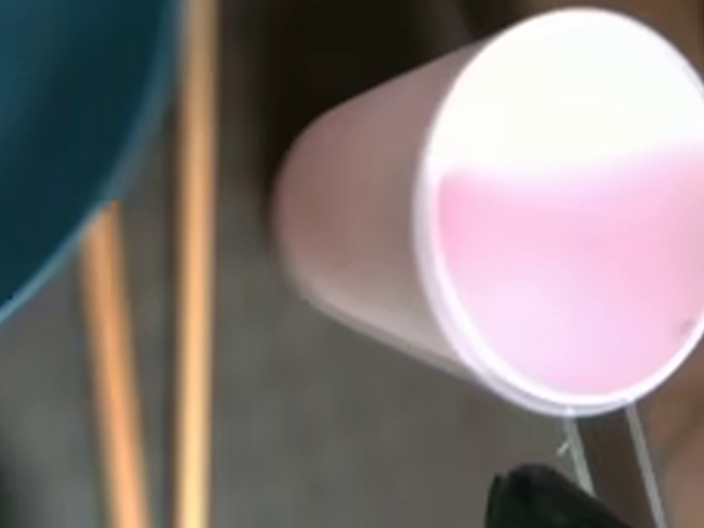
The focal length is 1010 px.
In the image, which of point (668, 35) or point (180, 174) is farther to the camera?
point (668, 35)

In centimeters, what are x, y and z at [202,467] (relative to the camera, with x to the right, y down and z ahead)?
(-3.8, 5.0, 24.9)

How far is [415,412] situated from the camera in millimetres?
284

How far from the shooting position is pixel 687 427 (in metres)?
0.338

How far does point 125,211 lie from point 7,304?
6.6 centimetres

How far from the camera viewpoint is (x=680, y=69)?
20.9cm

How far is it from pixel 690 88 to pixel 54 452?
0.161 meters

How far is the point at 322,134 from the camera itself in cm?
23.7

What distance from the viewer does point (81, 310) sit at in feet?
0.773

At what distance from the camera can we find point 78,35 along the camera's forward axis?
20.0 cm

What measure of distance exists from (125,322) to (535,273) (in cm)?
9.6

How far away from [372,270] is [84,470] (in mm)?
89

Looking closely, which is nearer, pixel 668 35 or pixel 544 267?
pixel 544 267

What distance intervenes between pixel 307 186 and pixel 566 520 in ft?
0.529

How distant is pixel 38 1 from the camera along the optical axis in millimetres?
206

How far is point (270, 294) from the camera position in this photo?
26.0cm

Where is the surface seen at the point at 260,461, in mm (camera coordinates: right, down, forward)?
(-24, 50, 261)

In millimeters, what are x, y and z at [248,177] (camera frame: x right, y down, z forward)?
(-27, -22, 255)

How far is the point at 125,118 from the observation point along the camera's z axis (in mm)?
189

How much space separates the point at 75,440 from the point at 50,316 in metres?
0.030
